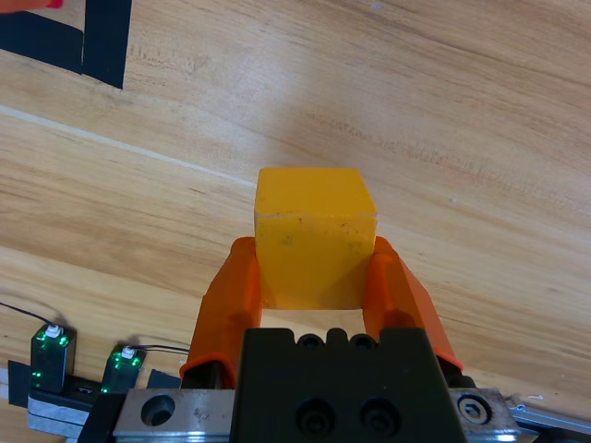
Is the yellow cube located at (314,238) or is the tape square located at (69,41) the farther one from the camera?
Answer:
the tape square
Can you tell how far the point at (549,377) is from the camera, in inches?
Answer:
approximately 10.9 in
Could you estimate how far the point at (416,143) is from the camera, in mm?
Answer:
approximately 191 mm
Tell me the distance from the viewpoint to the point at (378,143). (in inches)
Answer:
approximately 7.5 in
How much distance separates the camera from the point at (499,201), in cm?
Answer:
approximately 20.6 cm
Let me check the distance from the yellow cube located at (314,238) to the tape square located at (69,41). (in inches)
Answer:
approximately 6.0 in
